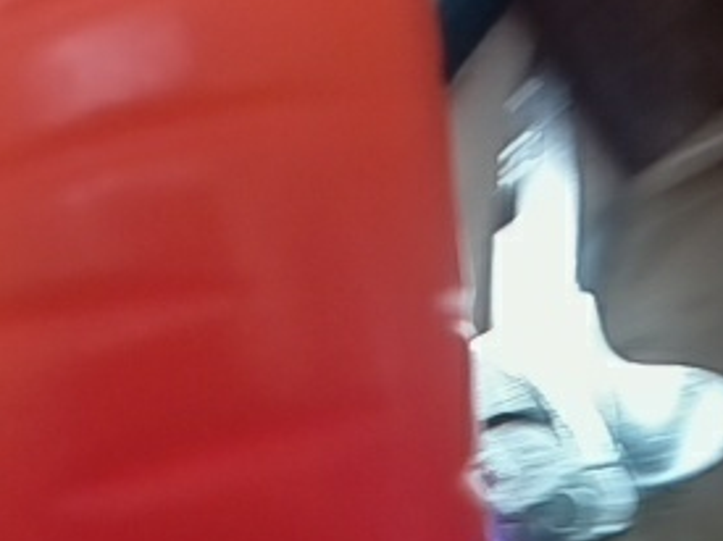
Compute the depth of point 603,382 in camera coordinates. [centimeters]
13
Report the depth value at point 655,135. [centimeters]
13
how far point 500,408 from point 655,135
[centimeters]
4
